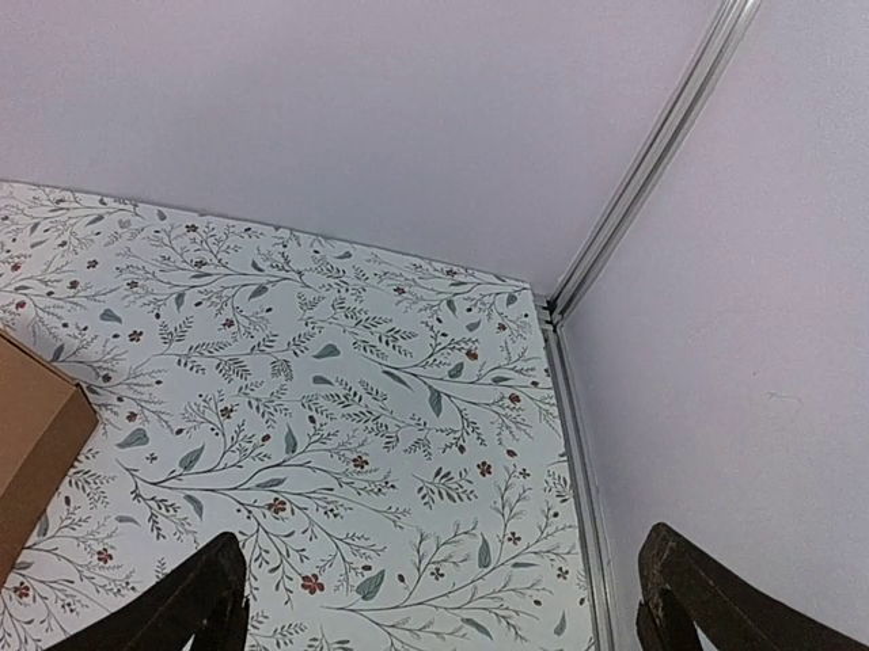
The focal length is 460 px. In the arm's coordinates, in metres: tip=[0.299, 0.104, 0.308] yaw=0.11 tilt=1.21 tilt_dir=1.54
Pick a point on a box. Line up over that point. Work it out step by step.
Box: pixel (46, 412)
Going straight down, the gripper lands at: (311, 637)
Offset right in the picture ~ -0.250 m
Offset up in the picture ~ 0.119 m
Picture right, in the arm's axes = (cos(yaw), sin(yaw)) = (cos(0.11), sin(0.11)) = (0.994, 0.110)
Picture up, in the arm's axes = (-sin(yaw), cos(yaw)) = (-0.110, 0.994)
Move = offset right * picture right + offset up * picture up = -0.250 * (0.994, 0.110) + 0.119 * (-0.110, 0.994) = (-0.262, 0.091) m
New position = tip + move = (0.299, 0.104) + (-0.262, 0.091) = (0.037, 0.195) m
Length of the move = sqrt((-0.262)**2 + 0.091**2) = 0.277 m
Lined up to begin with (within 0.02 m)? 0.277 >= 0.02, so no
